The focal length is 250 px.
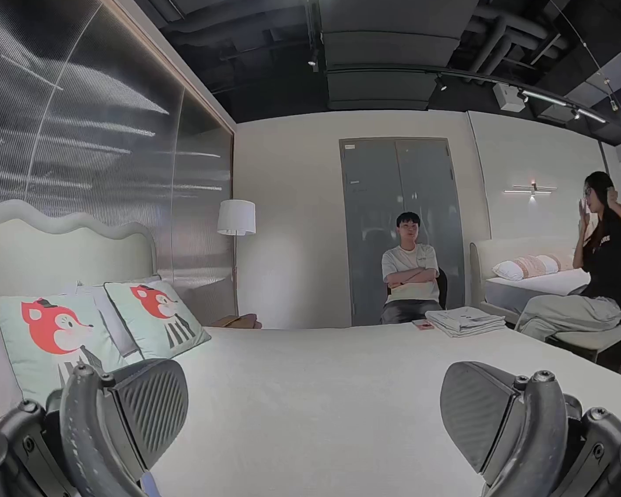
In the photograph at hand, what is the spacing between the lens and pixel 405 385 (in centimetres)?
60.2

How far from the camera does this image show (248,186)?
3014 millimetres

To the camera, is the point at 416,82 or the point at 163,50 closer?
the point at 163,50

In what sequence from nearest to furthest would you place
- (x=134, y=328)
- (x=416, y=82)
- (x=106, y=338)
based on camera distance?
(x=106, y=338)
(x=134, y=328)
(x=416, y=82)

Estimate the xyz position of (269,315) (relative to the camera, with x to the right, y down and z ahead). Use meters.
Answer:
(-0.490, 0.804, 2.907)

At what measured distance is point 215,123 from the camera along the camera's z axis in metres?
2.579

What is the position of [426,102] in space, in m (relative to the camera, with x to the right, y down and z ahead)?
(1.496, -1.887, 2.641)

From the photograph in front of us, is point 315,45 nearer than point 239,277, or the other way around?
point 315,45

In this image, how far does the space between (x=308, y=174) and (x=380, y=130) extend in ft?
3.574

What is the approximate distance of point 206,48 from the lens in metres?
2.409

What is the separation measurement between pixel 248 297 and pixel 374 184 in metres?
2.045

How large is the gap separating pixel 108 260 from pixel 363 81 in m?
2.829

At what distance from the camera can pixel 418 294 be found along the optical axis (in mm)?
1632

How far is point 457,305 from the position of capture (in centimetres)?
268.2

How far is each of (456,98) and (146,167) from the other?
384.1 centimetres

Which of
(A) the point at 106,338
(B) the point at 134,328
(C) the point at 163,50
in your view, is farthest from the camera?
(C) the point at 163,50

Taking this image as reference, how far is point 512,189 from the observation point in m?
2.590

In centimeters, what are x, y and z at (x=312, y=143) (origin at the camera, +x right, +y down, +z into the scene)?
(2.5, -131.5, 294.4)

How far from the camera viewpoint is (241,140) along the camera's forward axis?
120.80 inches

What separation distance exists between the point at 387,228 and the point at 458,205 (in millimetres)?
987

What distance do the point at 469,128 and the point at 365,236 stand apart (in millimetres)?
2165

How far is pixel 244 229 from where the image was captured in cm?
222.6

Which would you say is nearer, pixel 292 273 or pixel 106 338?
pixel 106 338
